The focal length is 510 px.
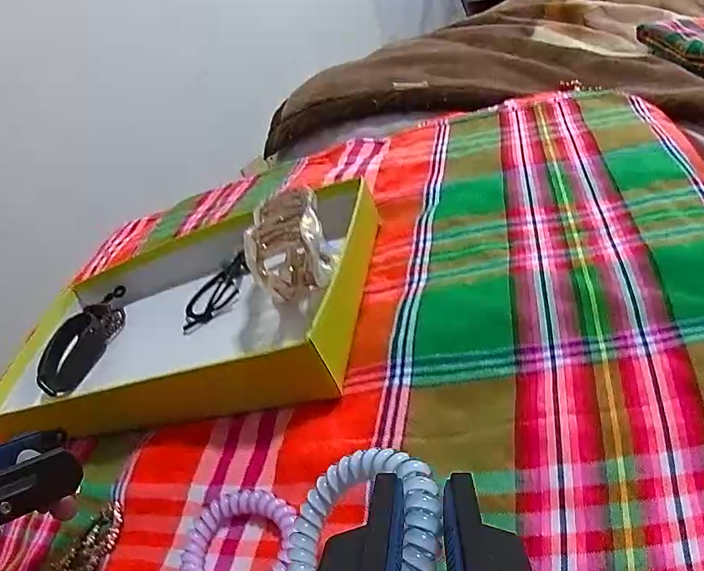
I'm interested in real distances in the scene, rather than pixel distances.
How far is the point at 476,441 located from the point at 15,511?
0.567ft

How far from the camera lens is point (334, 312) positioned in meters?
0.22

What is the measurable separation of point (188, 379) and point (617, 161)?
10.63 inches

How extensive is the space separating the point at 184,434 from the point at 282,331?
0.07 m

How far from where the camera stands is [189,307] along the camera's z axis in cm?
32.4

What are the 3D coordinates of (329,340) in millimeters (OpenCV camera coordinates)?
(-9, 23, 209)

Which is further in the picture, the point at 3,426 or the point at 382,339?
the point at 3,426

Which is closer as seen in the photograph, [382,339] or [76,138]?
[382,339]

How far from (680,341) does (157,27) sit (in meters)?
1.25

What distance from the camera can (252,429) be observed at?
0.22 m

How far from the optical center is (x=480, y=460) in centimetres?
16.1

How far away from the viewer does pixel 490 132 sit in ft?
1.25

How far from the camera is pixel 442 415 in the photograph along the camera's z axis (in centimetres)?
18.2

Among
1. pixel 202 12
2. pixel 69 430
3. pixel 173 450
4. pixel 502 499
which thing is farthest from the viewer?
pixel 202 12

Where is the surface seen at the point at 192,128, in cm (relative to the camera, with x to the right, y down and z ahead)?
(-39.1, -38.8, 116.9)

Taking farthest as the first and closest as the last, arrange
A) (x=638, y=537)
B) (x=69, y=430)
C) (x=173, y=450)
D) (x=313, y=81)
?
(x=313, y=81) → (x=69, y=430) → (x=173, y=450) → (x=638, y=537)

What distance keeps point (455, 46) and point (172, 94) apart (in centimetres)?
76.6

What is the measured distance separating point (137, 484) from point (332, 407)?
0.10 m

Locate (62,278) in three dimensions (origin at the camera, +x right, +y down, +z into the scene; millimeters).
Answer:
(-604, -36, 948)

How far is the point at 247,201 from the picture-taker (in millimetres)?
443

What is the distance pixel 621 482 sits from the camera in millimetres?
133

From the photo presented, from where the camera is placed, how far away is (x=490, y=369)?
191mm

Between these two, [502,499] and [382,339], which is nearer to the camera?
[502,499]
